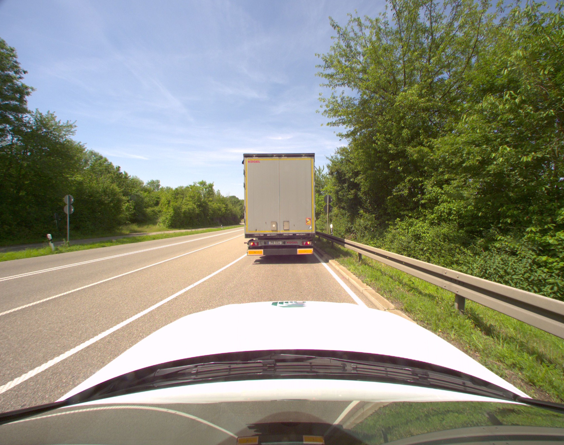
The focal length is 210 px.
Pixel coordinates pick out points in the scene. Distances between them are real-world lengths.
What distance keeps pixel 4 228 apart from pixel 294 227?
73.9ft

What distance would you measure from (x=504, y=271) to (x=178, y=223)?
152 feet

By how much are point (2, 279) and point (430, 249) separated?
12.8 meters

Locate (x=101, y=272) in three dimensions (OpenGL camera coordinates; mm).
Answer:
(-5779, -1591, -6611)

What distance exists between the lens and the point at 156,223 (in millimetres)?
46188

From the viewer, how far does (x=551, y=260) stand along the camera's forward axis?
405 cm

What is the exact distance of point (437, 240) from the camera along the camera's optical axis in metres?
6.91

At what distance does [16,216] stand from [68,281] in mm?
19444

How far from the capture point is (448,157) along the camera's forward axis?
5005mm

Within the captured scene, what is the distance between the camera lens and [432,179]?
290 inches

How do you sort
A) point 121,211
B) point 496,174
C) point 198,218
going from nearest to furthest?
point 496,174
point 121,211
point 198,218

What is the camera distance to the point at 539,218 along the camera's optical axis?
4.80 meters

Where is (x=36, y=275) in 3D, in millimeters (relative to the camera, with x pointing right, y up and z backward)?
(-7598, -1627, -6434)

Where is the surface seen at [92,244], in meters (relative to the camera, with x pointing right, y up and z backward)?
(-14.28, -1.73, -15.54)

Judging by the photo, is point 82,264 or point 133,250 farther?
point 133,250

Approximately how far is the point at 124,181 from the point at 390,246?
5187 cm

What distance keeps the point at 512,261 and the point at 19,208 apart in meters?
29.1

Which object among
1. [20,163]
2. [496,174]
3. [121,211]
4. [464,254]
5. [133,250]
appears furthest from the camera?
[121,211]

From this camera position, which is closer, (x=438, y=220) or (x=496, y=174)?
(x=496, y=174)

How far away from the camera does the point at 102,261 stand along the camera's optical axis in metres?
8.64

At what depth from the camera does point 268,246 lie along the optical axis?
8553 millimetres

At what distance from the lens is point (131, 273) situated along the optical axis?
637 centimetres

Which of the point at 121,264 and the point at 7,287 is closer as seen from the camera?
the point at 7,287
